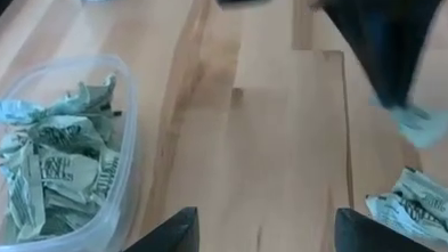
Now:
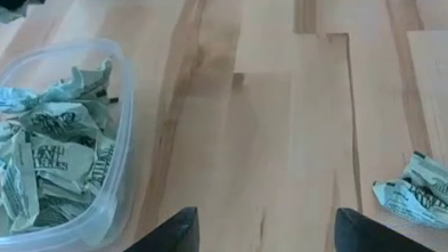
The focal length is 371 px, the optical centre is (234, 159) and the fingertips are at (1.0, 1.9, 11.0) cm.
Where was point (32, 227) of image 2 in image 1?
[38, 236]
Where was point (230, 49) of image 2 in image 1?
[230, 65]
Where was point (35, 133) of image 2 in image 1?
[42, 145]
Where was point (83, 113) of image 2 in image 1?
[88, 126]
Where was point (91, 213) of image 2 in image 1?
[96, 223]
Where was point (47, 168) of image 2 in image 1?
[53, 179]
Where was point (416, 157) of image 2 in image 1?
[407, 172]
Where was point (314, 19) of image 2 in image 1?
[310, 36]
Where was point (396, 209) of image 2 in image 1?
[387, 221]
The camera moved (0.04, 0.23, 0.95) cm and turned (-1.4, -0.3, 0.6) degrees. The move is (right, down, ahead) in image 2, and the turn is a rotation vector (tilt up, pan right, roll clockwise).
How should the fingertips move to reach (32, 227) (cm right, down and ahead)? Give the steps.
Match in image 1: (38, 236)
Lens distortion: small
Corrected for the turn = (38, 236) rotated by (1.4, 0.3, -0.6) degrees = (42, 228)
Disparity in x = 42 - 32 = 10 px
Pixels from centre = 42 - 234 = -192 px
Depth = (focal length × move right - pixels from centre × move ahead) / disparity = (371 × 0.04 - (-192) × 0.95) / 10 = (14.84 - (-182.4)) / 10 = 197.24 / 10 = 19.7 cm
Right of the camera ≈ -10.9 cm
Down from the camera ≈ 3.6 cm
Offset = (right, down, depth) - fingertips = (-10.9, 3.6, 19.7) - (1.0, 1.9, 11.0) = (-11.9, 1.7, 8.7) cm
Would the fingertips close on that exact spot? no
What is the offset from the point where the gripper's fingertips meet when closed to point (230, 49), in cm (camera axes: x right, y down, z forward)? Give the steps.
Match in image 1: (230, 65)
Lens distortion: small
Corrected for the turn = (230, 65) rotated by (1.4, 0.3, -0.6) degrees = (231, 55)
Disparity in y = 55 - 49 = 6 px, too small to triangulate
Estimated depth ≈ 29.7 cm
Right of the camera = (x - centre x) × depth / focal length = (230 - 234) × 29.7 / 371 = -0.3 cm
Down from the camera = (y - centre y) × depth / focal length = (49 - 159) × 29.7 / 371 = -8.8 cm
Offset = (right, down, depth) - fingertips = (-0.3, -8.8, 29.7) - (1.0, 1.9, 11.0) = (-1.3, -10.7, 18.7) cm
Would the fingertips close on that exact spot? no
